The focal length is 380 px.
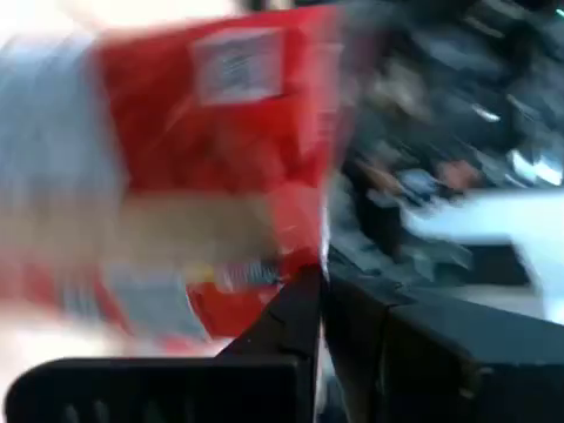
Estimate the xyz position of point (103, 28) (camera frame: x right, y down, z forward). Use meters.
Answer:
(-0.177, -0.182, 0.378)

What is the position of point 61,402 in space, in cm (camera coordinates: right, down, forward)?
(-2.2, 1.9, 3.7)

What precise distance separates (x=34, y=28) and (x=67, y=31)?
0.111 feet

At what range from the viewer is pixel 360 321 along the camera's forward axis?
0.217 ft

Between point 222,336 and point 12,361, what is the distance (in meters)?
0.23

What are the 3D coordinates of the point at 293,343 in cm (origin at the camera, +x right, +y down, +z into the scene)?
(0.2, 2.1, 6.0)

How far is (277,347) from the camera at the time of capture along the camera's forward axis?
0.195ft

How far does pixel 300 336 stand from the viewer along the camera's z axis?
0.06 metres

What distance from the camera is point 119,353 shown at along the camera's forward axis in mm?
361

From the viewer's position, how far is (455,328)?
0.05 m

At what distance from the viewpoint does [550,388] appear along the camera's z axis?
35 mm

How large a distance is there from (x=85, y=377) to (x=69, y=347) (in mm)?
333

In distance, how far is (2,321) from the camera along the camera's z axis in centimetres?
26.4

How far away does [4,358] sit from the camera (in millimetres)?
263

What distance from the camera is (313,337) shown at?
6.2 centimetres
